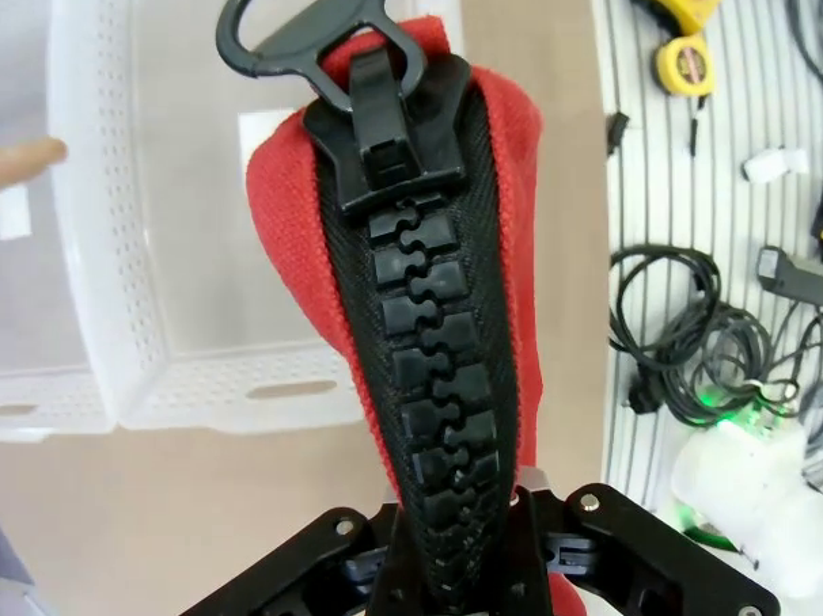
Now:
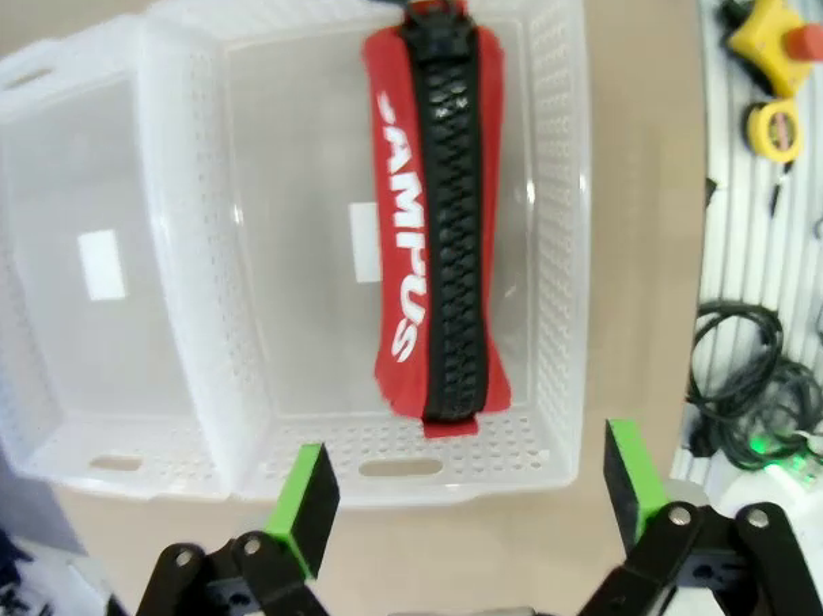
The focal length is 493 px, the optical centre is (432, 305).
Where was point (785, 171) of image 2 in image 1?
[700, 106]
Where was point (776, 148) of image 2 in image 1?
[687, 82]
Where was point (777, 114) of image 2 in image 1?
[685, 49]
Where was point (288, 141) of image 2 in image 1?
[183, 67]
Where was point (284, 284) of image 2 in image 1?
[176, 208]
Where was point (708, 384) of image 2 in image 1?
[643, 334]
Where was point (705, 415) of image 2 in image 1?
[643, 365]
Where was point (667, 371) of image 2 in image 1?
[585, 290]
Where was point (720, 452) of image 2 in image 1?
[665, 407]
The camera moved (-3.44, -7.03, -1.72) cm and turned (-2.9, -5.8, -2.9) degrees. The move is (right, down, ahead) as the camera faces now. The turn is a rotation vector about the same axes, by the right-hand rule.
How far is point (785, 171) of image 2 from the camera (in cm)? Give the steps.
Match in image 1: (700, 106)
Lens distortion: too large to triangulate
Depth: about 39.1 cm
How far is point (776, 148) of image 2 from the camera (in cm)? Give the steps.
Match in image 1: (687, 82)
Lens distortion: too large to triangulate
Depth: about 37.4 cm
